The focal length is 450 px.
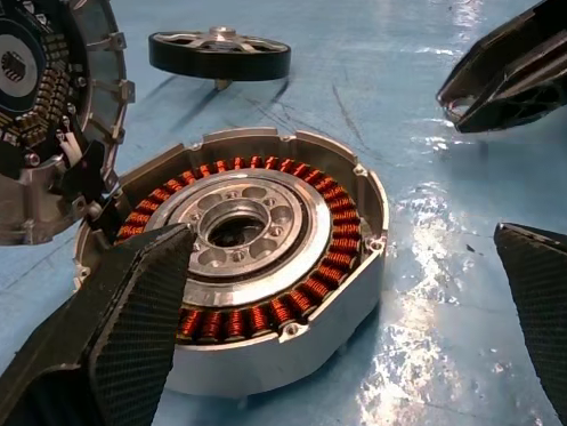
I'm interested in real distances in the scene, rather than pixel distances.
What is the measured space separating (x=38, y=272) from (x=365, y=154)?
0.148 metres

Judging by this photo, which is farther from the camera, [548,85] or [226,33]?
[226,33]

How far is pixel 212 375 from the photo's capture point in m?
0.113

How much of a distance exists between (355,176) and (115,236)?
84 millimetres

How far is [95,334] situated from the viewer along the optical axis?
0.213 feet

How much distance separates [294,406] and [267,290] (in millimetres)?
33

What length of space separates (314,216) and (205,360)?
0.183ft

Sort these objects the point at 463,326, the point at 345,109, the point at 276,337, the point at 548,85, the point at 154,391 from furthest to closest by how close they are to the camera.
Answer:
1. the point at 345,109
2. the point at 548,85
3. the point at 463,326
4. the point at 276,337
5. the point at 154,391

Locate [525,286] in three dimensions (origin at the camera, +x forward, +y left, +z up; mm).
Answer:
(90, -50, -15)

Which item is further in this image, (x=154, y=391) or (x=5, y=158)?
(x=5, y=158)

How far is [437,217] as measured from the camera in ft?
0.578

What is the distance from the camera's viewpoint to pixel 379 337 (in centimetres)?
13.9

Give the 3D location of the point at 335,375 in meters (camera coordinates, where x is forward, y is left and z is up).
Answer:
(0.131, -0.015, -0.047)

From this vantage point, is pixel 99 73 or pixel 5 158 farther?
pixel 99 73

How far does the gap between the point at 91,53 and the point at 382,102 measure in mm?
160

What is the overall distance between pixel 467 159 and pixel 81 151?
0.527ft

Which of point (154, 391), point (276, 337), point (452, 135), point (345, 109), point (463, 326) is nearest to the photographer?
point (154, 391)

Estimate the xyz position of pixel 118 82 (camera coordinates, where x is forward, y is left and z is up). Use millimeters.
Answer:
(159, 58, 46)

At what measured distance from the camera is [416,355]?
0.436ft

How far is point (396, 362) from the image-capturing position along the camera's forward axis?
0.132 metres

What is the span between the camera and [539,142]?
8.15 inches

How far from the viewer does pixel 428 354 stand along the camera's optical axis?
5.23 inches

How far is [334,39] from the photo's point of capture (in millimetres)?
335
